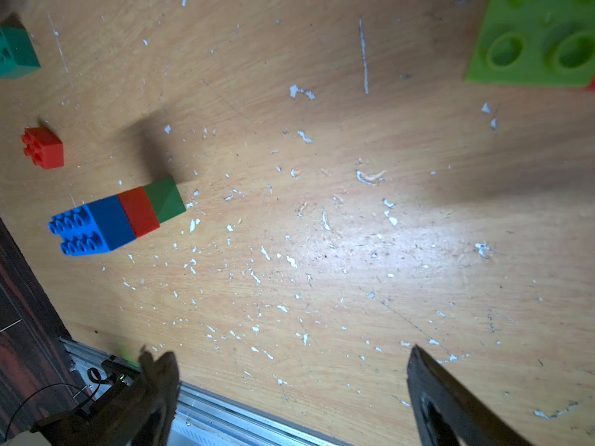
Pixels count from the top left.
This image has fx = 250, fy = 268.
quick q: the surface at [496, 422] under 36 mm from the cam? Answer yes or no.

no

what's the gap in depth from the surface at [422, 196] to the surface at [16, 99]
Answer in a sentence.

The surface at [16, 99] sits 142 mm further back.

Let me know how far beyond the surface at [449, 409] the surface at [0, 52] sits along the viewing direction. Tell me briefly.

153 mm behind.

